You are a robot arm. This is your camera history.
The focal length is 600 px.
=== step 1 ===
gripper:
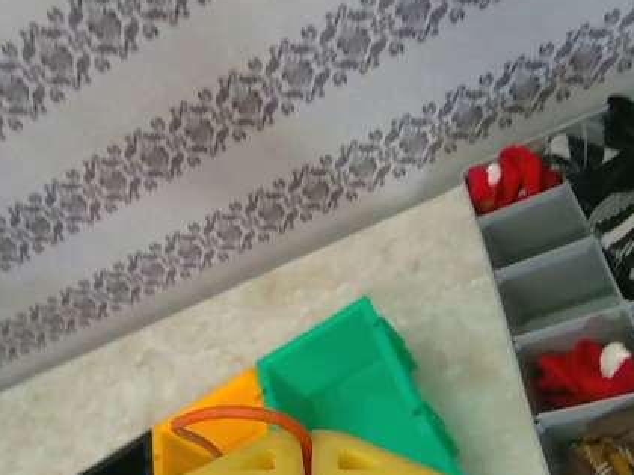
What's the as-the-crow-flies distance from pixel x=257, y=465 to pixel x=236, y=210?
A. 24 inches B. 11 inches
A
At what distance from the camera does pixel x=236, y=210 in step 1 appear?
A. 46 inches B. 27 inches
B
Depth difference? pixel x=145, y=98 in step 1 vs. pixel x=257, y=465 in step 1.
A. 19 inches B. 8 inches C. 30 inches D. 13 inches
A
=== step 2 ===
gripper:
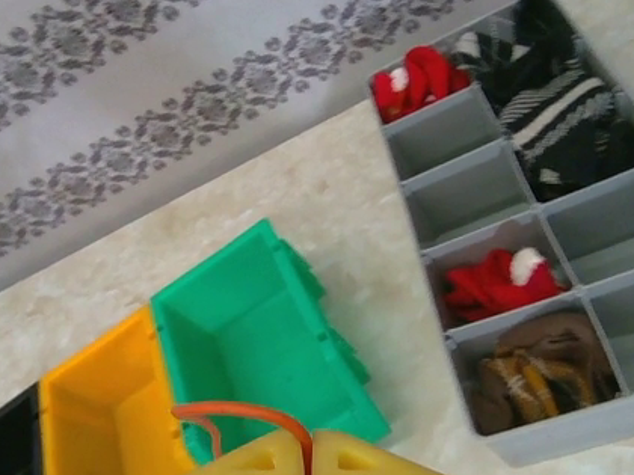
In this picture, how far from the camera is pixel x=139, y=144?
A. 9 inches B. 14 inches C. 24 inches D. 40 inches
C
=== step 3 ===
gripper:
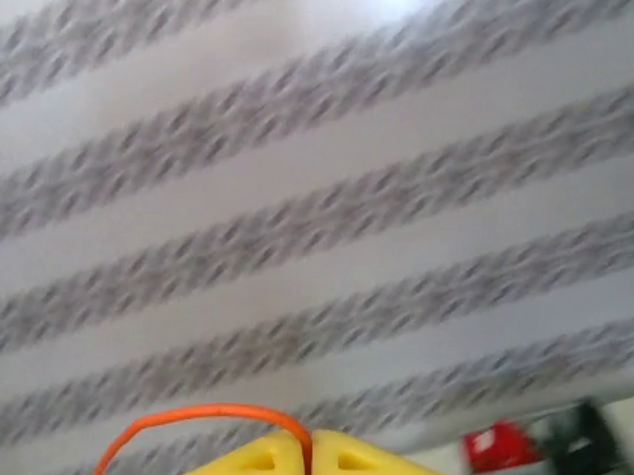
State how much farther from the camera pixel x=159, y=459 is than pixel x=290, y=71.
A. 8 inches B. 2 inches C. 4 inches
A
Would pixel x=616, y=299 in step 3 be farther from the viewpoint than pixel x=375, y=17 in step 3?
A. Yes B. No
A
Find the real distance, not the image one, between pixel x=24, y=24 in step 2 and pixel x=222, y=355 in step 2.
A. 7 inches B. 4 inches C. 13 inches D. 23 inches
C
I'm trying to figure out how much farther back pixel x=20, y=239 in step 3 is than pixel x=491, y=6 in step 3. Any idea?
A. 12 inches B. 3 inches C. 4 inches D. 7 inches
C
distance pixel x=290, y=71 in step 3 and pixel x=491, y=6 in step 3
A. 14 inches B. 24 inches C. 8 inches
C
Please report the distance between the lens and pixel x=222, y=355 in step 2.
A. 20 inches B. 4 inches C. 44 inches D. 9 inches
A
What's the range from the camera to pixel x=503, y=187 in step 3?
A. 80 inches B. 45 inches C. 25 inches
C
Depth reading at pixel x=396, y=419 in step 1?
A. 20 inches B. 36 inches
A
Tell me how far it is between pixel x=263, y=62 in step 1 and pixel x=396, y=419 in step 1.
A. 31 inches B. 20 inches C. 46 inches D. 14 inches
D
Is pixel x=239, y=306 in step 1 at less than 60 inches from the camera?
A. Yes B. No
A
